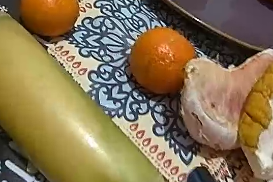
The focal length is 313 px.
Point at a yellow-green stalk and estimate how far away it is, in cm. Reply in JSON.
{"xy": [57, 119], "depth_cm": 11.9}
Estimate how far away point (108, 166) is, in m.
0.113
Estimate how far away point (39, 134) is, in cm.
11.9
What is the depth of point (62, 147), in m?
0.116
